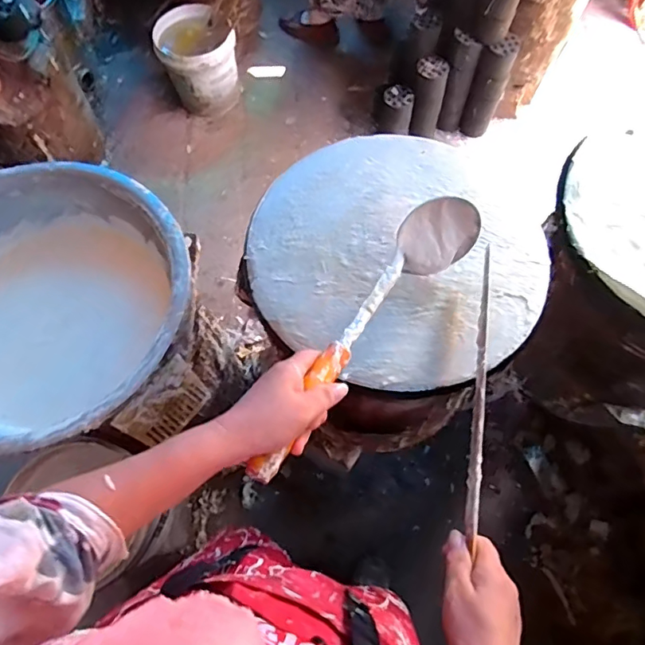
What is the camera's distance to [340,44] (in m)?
2.024

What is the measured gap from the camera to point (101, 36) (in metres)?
2.120

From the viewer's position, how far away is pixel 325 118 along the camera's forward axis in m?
1.891

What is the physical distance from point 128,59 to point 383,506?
1.934 m

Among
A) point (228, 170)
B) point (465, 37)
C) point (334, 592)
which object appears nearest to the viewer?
point (334, 592)

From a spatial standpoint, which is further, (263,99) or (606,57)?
(606,57)

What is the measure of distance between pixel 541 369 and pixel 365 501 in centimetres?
63.5

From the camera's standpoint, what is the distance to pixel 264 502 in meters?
1.273

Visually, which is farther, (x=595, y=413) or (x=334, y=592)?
(x=595, y=413)

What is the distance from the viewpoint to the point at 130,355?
89.2 cm

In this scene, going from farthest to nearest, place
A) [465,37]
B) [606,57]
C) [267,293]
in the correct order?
[606,57] → [465,37] → [267,293]

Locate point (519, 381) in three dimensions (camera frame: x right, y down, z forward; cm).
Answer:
(37.3, 11.2, 94.6)

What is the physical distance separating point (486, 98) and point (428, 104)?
0.626 feet

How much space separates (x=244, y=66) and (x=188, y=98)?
0.380m

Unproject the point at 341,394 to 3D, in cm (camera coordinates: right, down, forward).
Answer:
(1.7, 6.6, 45.7)

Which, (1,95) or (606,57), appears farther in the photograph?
(606,57)

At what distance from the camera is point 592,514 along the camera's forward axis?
1.251 metres

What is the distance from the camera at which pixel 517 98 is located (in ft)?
5.853

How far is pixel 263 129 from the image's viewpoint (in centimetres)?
180.3

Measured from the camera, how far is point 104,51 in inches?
82.12

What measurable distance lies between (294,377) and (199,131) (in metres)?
1.642

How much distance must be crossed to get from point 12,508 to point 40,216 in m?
0.774

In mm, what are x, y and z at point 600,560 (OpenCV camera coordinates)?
(650, 557, 1169)
